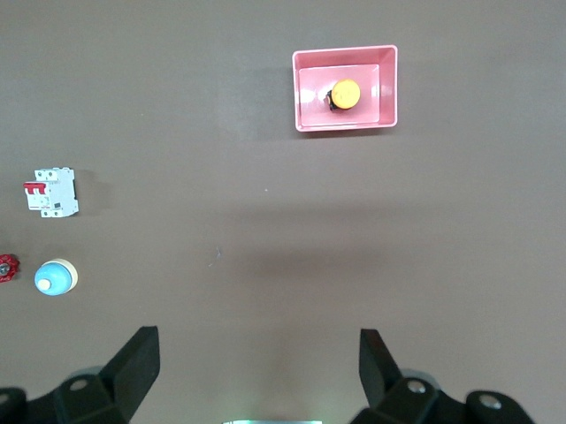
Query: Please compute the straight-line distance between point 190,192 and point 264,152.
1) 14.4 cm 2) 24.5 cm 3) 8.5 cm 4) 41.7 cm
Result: 1
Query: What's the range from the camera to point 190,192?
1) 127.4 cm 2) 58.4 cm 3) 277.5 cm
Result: 2
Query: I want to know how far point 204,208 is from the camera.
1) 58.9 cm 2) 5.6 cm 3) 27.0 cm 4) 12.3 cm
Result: 1
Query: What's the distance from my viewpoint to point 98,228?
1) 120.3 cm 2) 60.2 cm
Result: 2
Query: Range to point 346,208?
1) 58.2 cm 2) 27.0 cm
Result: 1
